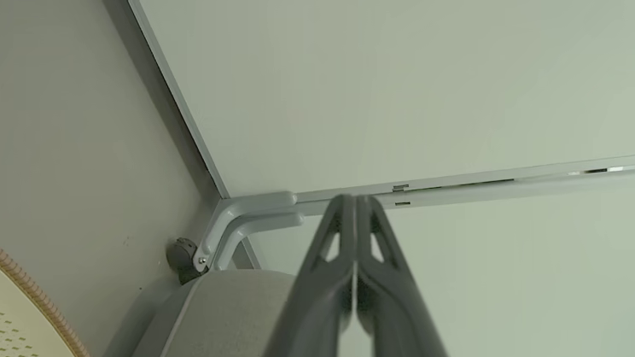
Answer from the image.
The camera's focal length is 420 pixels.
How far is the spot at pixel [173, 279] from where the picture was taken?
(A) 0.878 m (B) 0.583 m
(A)
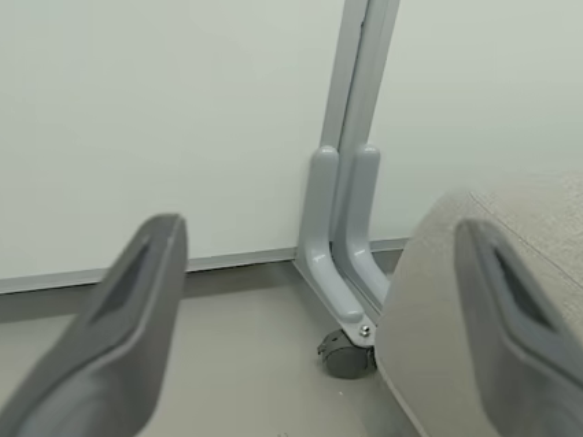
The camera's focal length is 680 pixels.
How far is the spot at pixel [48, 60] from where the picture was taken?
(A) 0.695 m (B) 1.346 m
(A)
